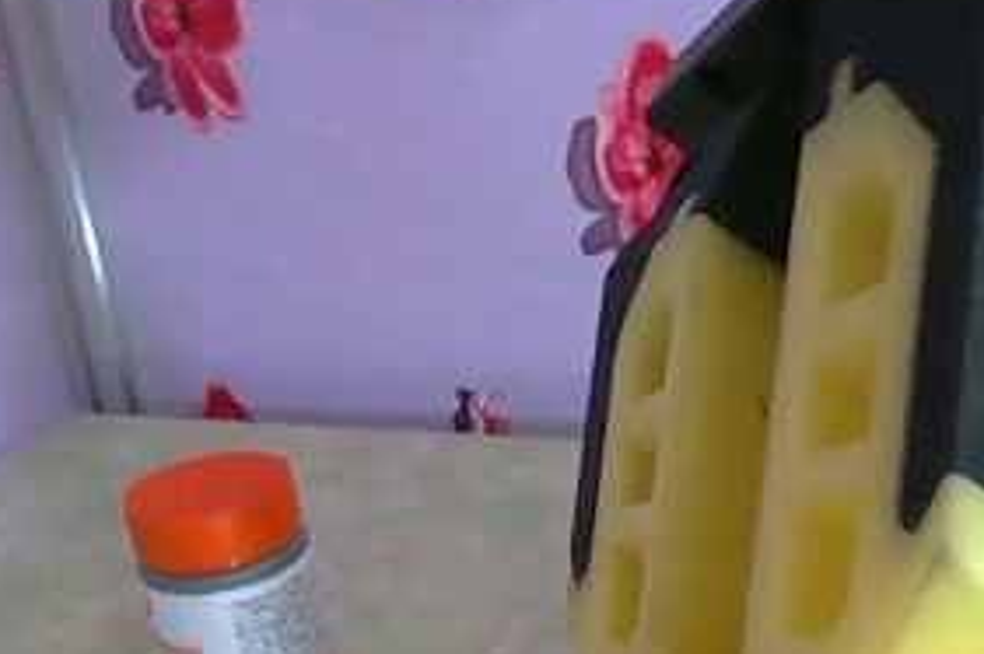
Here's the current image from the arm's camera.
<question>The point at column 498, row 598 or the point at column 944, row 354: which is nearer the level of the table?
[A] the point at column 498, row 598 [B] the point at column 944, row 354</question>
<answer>A</answer>
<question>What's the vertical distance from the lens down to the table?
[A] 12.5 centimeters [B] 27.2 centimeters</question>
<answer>B</answer>
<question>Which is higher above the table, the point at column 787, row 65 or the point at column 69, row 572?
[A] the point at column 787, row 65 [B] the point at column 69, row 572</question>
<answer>A</answer>
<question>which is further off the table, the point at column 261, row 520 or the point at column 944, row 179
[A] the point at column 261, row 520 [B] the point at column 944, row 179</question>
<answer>B</answer>
